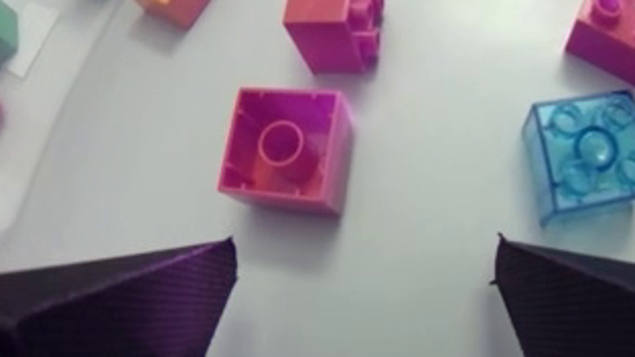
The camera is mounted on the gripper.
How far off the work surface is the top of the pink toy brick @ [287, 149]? about 24 mm
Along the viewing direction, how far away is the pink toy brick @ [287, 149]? about 132 mm
